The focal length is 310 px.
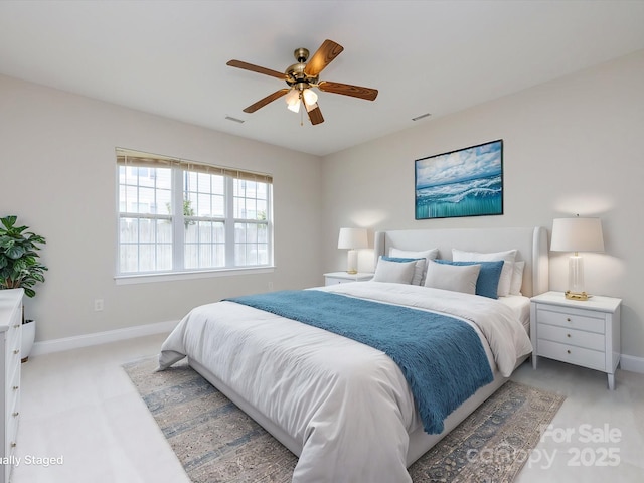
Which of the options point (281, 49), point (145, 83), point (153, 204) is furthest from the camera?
point (153, 204)

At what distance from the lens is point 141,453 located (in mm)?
1660

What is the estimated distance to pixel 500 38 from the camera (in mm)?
2344

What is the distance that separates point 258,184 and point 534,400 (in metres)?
4.15

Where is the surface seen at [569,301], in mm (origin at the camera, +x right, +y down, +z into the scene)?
(2006, 486, 2529)

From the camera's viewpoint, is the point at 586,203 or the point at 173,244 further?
the point at 173,244

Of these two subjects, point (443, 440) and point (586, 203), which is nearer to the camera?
point (443, 440)

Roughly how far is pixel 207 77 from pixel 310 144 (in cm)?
216

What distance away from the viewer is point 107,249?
349cm

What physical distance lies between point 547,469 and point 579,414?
70 centimetres

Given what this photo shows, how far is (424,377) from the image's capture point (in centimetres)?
149

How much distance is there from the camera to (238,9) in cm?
206

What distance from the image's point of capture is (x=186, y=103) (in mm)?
3438

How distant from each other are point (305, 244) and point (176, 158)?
236 cm

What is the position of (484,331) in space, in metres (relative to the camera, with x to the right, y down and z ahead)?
(1.08, 0.60, 2.06)

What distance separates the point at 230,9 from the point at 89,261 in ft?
9.54

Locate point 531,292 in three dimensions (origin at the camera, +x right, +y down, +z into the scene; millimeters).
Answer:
(2044, 495, 3035)

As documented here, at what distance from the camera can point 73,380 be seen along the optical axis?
2506mm

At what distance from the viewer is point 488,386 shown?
2.12 metres

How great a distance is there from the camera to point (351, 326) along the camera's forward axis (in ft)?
6.29

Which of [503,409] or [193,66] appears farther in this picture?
[193,66]

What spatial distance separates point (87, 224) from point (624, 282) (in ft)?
17.0

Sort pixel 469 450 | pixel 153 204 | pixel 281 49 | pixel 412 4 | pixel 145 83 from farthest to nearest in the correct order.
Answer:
pixel 153 204
pixel 145 83
pixel 281 49
pixel 412 4
pixel 469 450
